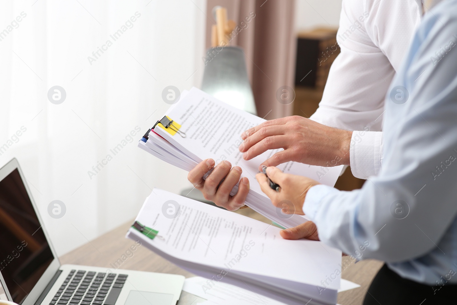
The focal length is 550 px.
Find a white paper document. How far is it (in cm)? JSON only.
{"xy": [222, 145], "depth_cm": 85.3}
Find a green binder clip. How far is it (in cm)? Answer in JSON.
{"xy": [146, 230], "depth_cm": 70.9}
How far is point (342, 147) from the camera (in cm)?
86.6
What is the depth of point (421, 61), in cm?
58.8
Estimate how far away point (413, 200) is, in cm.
60.2
